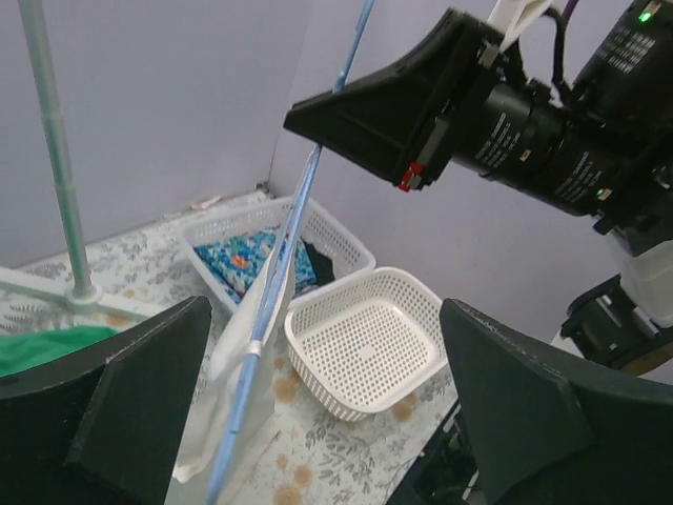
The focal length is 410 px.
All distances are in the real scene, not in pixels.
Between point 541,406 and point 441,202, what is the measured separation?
83.1 centimetres

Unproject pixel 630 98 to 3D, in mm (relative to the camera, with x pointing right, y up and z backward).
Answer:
(161, 84, -217)

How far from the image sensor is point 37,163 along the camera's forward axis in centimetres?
67.6

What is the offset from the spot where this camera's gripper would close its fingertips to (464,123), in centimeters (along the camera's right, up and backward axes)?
(7.6, 9.1, -7.6)

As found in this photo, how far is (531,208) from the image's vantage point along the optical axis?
762 millimetres

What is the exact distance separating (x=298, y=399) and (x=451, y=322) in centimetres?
59.4

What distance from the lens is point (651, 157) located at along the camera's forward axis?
0.782ft

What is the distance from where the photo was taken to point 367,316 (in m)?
0.855

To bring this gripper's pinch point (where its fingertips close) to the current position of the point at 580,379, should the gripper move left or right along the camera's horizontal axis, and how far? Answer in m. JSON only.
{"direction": "right", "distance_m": 0.048}

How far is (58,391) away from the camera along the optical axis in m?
0.067

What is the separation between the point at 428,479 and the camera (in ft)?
2.116

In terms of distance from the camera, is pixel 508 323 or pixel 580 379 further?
pixel 508 323

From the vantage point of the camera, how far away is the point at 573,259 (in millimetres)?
749

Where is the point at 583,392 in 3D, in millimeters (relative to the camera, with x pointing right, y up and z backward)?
(42, -22, -67)

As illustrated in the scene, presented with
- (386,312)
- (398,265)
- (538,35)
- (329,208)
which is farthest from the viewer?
(329,208)

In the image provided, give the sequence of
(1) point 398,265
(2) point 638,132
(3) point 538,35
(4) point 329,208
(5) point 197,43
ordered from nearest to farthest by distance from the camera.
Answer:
(2) point 638,132 → (3) point 538,35 → (5) point 197,43 → (1) point 398,265 → (4) point 329,208

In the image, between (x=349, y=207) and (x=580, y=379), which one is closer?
(x=580, y=379)

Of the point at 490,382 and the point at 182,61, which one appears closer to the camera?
the point at 490,382

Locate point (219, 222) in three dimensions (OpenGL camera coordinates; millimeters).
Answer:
(-215, 67, -813)

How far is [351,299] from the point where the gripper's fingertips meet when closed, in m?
0.718

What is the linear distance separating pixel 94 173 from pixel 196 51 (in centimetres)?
29.8

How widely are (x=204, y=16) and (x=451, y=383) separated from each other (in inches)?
32.53

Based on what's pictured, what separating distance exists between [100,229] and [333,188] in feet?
1.753

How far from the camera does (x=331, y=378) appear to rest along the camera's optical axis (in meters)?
0.724

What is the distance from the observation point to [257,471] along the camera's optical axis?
0.584m

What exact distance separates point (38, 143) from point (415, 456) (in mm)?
798

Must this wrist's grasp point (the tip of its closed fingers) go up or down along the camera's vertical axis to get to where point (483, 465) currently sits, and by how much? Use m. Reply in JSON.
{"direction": "down", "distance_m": 0.038}
